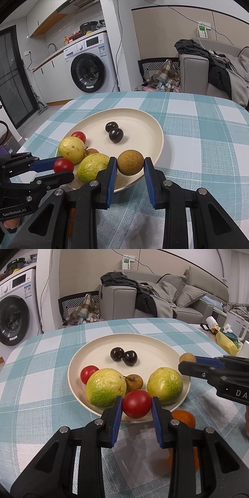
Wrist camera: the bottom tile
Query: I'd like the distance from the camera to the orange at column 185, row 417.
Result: Estimated at 10.9 cm.
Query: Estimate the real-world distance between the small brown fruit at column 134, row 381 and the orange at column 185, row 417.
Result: My estimate is 7.9 cm.
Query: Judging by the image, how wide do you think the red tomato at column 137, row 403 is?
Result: That'd be about 3.0 cm.
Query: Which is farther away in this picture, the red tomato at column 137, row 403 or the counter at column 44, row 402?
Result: The counter, it's more distant.
